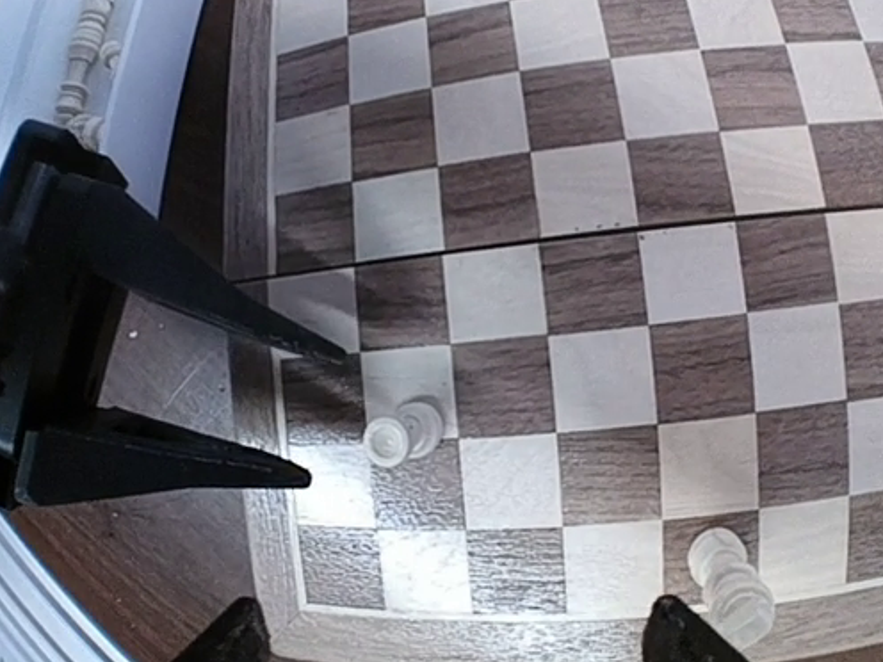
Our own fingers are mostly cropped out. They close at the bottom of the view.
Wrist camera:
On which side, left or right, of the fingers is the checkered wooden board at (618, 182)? right
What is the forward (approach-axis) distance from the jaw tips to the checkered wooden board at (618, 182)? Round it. 12 cm
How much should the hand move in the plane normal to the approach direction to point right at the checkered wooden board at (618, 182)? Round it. right by 5 cm and up by 5 cm
